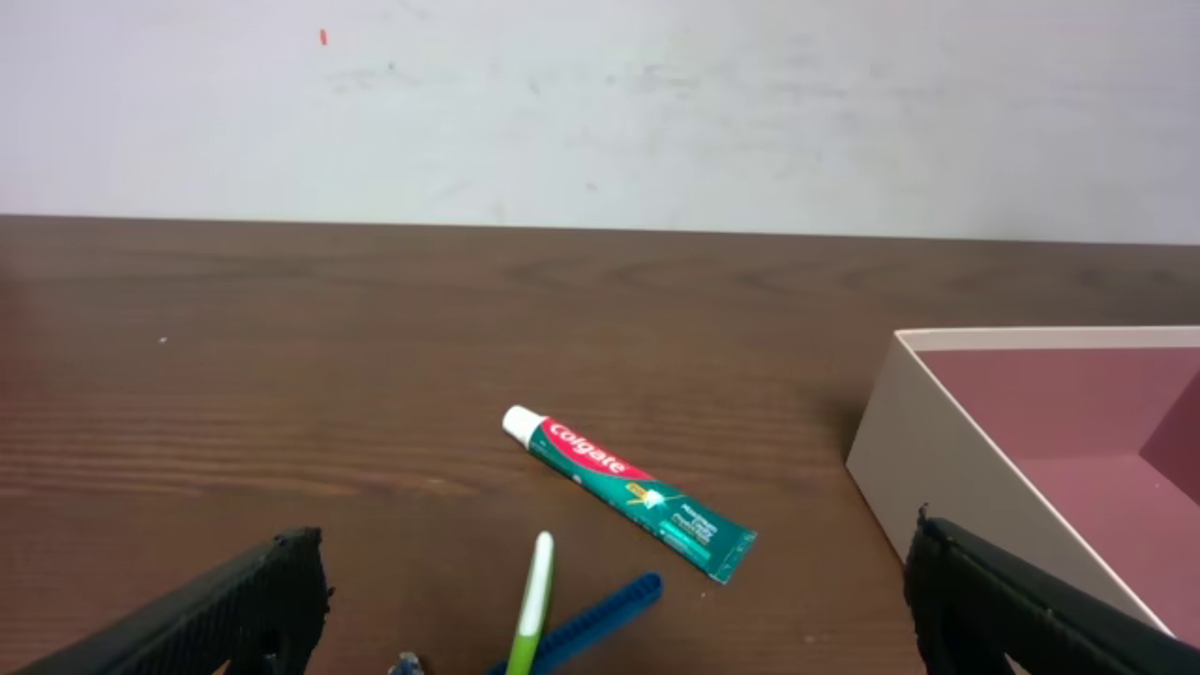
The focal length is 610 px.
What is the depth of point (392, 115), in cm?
53.9
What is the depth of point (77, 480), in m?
0.308
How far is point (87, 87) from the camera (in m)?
0.513
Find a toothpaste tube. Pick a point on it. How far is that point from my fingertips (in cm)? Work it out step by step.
Where the fingertips would meet: at (598, 554), depth ≈ 9.5 cm
Toothpaste tube: at (677, 518), depth ≈ 29.1 cm
Ahead = object depth - fingertip depth = 29.1 - 9.5 = 19.6 cm
Right of the fingertips ≈ 3.6 cm
Down from the fingertips ≈ 5.2 cm
Straight-line distance = √(ahead² + right² + down²) = √(19.6² + 3.6² + 5.2²) = 20.6 cm
